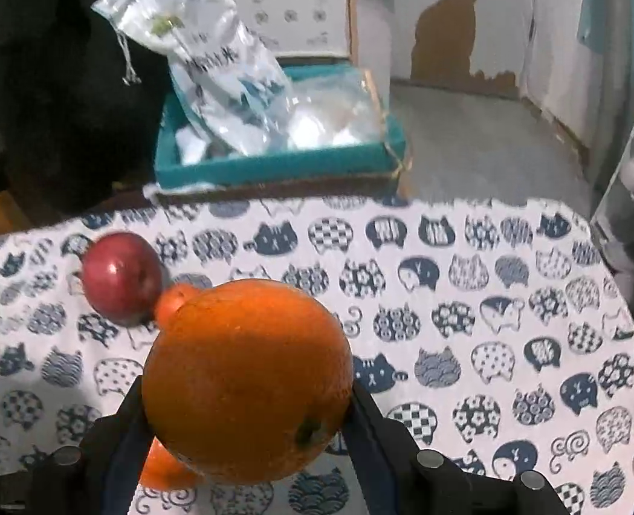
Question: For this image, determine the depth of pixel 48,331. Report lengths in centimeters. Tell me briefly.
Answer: Pixel 48,331 is at a depth of 25.4 cm.

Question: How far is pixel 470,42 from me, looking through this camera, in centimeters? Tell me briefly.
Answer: Measured from the camera, pixel 470,42 is 135.6 cm away.

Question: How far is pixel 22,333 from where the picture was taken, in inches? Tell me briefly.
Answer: Relative to the camera, pixel 22,333 sits at a depth of 9.8 in.

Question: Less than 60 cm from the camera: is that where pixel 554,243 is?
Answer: yes

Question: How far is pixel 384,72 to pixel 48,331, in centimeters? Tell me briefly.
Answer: A straight line from pixel 384,72 to pixel 48,331 would be 109.7 cm long.

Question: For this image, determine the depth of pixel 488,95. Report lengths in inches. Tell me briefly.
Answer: The camera is separated from pixel 488,95 by 61.1 in.

